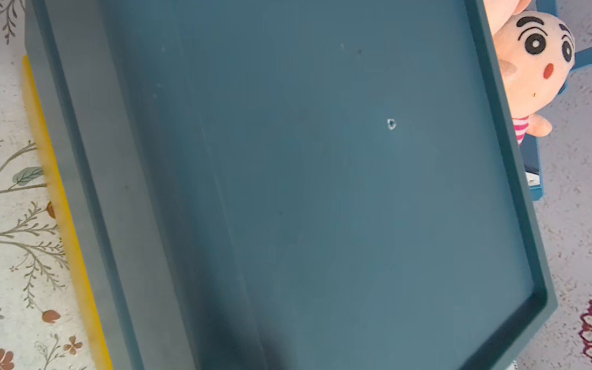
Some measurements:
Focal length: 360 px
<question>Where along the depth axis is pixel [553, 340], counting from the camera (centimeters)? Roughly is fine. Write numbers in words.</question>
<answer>sixty-six centimetres</answer>
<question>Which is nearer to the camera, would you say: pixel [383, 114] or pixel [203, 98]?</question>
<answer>pixel [203, 98]</answer>
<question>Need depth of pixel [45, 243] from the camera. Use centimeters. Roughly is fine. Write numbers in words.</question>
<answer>twenty-four centimetres</answer>
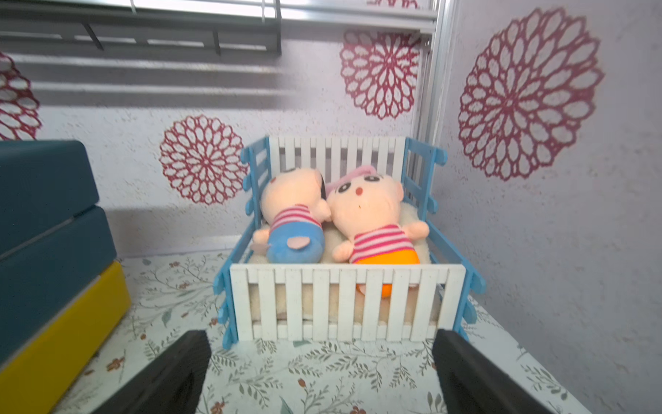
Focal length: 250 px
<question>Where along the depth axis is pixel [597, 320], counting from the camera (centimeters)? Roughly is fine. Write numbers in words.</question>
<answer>twenty-six centimetres</answer>
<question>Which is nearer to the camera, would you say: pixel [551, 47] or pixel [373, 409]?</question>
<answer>pixel [373, 409]</answer>
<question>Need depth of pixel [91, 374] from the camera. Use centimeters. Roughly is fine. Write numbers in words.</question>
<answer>twenty-six centimetres</answer>
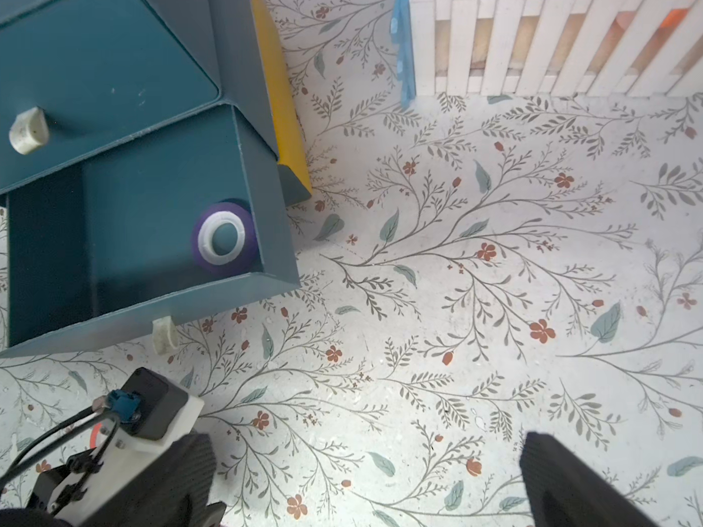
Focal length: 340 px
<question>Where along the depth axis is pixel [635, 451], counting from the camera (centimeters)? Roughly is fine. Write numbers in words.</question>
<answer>twenty-five centimetres</answer>
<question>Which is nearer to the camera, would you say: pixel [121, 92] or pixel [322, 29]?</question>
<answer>pixel [121, 92]</answer>
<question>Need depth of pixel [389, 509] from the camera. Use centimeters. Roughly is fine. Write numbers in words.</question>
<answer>twenty-eight centimetres</answer>
